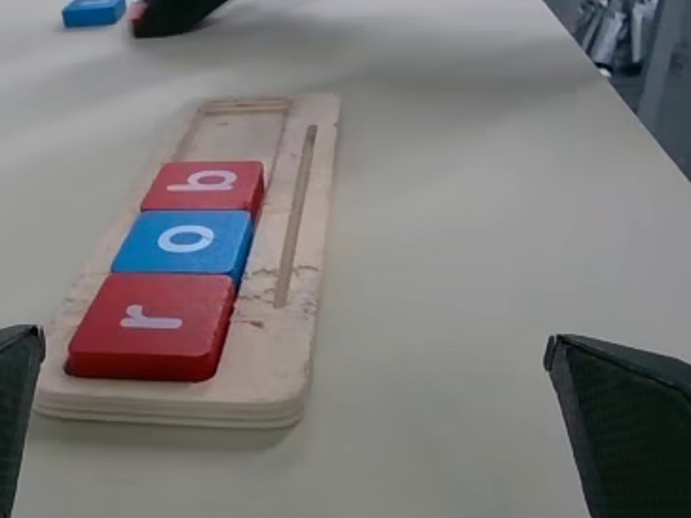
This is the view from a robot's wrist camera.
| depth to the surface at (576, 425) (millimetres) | 99 |
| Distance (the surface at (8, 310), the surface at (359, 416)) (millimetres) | 95 |
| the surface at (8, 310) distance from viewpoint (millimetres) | 179 |
